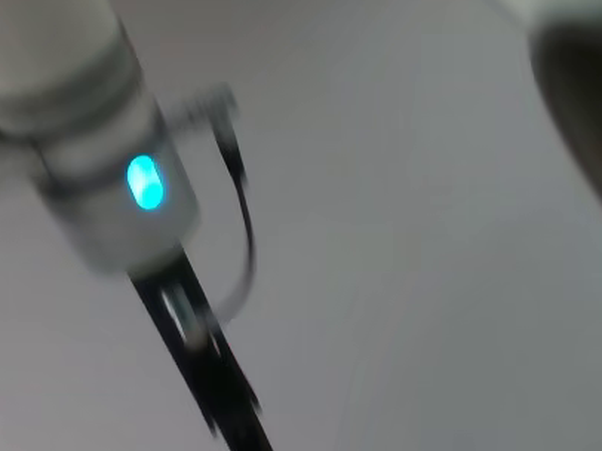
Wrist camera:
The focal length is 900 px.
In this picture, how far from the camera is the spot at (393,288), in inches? ~18.6 in
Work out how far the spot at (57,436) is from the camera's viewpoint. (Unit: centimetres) ~47.1 cm
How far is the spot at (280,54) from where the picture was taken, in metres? ~0.500 m
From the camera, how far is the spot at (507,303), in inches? ~18.5 in
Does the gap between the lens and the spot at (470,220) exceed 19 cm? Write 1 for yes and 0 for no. 1
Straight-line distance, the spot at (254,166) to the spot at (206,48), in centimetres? ~7.2 cm
